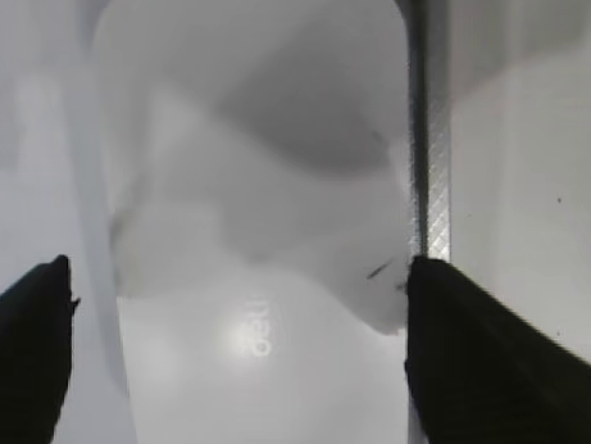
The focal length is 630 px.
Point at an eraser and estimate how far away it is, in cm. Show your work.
Position in the image: (259, 231)
Endpoints: (110, 241), (411, 231)
Size in pixels = √((411 - 110)² + (241 - 231)²) = 301 px
Actual size ≈ 6.4 cm
Distance from the camera = focal length · actual size / size in pixels = 630 · 6.4 / 301 = 13.4 cm
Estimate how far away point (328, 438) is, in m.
0.145
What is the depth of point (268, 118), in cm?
12.7
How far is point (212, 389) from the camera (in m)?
0.143
